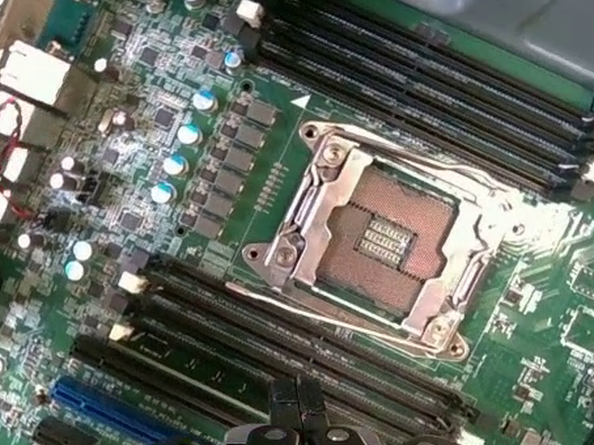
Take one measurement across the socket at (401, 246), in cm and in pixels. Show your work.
Actual size ≈ 8.2 cm
Opposite edges: (289, 207), (482, 274)
Apparent size = sqrt((482 - 289)^2 + (274 - 207)^2) = 204 px
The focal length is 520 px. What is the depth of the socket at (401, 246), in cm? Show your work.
Distance from the camera = focal length * actual size / apparent size = 520 * 8.2 / 204 = 20.9 cm
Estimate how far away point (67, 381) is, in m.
0.221
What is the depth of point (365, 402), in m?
0.215
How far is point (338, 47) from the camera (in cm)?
21.0
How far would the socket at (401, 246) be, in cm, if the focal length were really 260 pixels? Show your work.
Distance from the camera = focal length * actual size / apparent size = 260 * 8.2 / 204 = 10.5 cm
